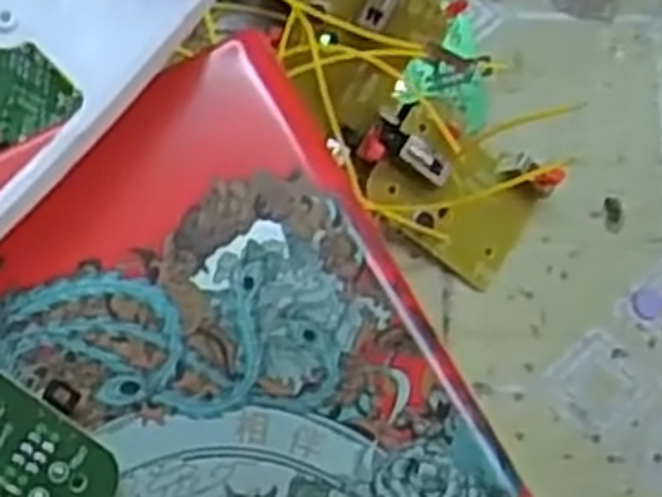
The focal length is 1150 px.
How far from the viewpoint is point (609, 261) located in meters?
0.31

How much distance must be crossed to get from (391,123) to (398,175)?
13 mm

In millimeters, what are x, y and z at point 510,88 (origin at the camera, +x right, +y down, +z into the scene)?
(47, -41, 312)

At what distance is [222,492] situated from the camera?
182mm

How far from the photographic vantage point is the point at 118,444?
18.0 centimetres

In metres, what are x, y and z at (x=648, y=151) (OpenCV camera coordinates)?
(0.084, -0.025, 0.318)

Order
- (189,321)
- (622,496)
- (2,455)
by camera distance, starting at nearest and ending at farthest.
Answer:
(2,455)
(189,321)
(622,496)

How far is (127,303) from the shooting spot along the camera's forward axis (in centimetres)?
18.6

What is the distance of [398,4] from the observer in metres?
0.28

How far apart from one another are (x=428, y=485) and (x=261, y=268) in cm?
4.5

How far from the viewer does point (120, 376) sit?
183 mm

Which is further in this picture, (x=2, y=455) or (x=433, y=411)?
(x=433, y=411)

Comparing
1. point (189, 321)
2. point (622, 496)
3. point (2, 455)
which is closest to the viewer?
point (2, 455)

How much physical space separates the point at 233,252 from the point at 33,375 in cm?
3.9

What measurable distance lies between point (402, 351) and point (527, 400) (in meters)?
0.11

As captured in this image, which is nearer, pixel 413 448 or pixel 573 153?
pixel 413 448

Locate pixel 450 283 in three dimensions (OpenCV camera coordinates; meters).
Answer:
(0.030, 0.009, 0.296)

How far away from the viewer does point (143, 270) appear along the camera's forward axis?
0.19 metres

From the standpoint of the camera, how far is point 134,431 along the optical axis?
0.596ft

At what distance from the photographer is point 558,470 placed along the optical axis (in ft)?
0.96

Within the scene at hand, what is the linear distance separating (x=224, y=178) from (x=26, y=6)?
0.04 m

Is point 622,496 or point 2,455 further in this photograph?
point 622,496
